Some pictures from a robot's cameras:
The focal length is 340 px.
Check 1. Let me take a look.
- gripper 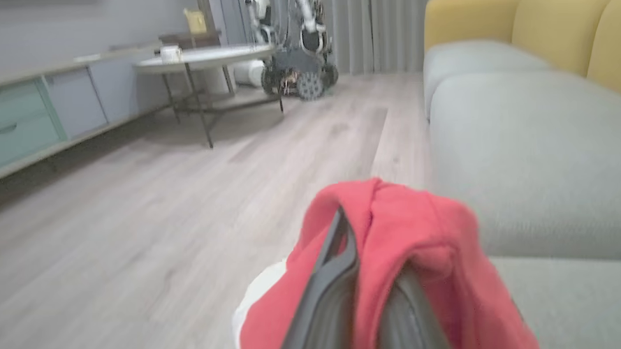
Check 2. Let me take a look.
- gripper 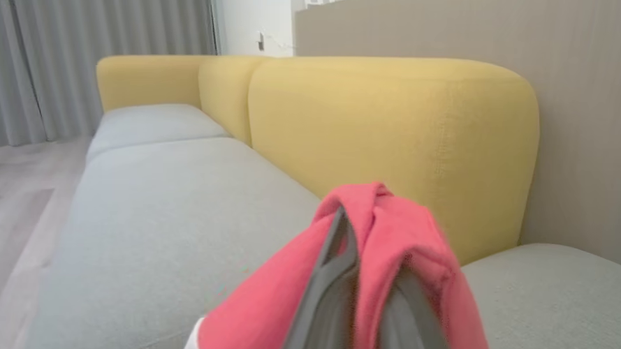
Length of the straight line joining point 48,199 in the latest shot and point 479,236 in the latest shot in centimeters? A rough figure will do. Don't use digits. Two hundred four centimetres.
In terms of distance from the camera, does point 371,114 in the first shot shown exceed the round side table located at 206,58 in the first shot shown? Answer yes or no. Yes.
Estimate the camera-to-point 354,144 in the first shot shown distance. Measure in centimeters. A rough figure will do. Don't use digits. One hundred seventy-six centimetres.
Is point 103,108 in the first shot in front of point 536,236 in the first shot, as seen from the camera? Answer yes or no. No.
